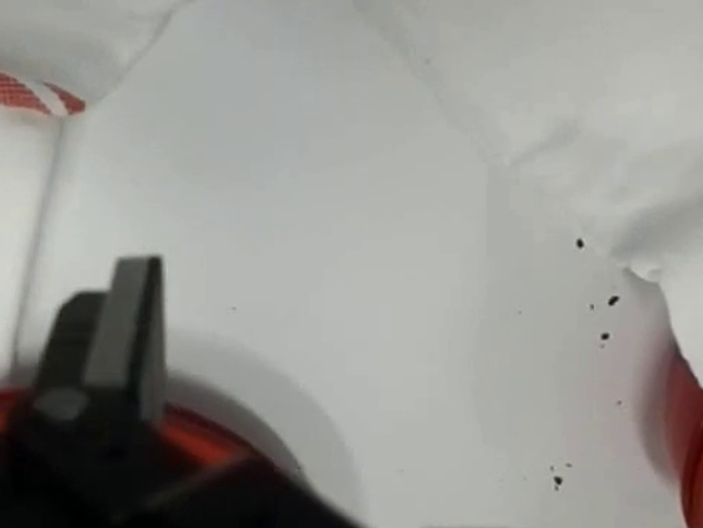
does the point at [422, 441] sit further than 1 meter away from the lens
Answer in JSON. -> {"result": false}
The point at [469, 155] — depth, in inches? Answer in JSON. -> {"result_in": 16.0}
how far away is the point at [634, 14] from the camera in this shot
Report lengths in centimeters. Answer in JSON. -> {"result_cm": 38.4}
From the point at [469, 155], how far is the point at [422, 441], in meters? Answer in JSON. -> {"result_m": 0.132}
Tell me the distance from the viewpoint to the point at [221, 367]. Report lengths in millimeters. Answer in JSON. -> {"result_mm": 411}
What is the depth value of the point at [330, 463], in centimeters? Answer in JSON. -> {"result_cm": 45.6}
